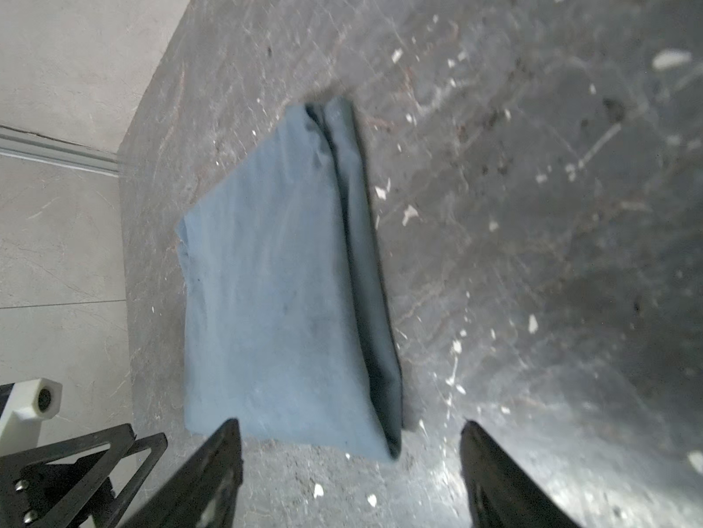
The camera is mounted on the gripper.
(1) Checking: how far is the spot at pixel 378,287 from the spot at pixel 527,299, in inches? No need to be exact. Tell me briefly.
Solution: Around 3 inches, point to point.
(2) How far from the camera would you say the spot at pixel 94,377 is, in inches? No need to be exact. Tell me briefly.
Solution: Close to 22 inches.
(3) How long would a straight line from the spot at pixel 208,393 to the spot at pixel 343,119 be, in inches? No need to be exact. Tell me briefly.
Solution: ~10 inches
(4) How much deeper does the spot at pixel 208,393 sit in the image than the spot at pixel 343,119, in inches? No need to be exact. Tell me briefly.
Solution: Just about 4 inches.
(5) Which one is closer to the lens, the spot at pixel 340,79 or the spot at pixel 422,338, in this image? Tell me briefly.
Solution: The spot at pixel 422,338, by the look of it.
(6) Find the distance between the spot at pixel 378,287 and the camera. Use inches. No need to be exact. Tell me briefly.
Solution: I'd estimate 7 inches.
